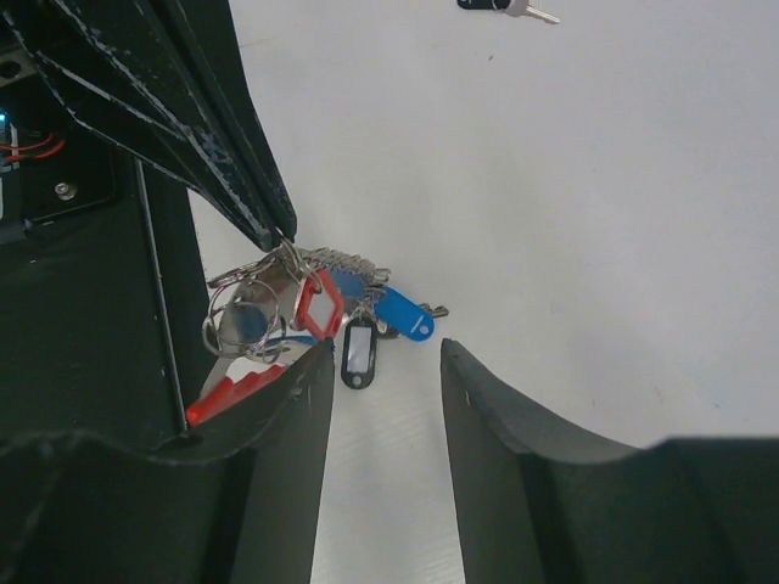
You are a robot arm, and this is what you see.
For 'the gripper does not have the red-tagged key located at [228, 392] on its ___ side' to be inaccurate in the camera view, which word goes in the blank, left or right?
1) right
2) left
2
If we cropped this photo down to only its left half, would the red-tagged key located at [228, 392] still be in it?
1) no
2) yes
2
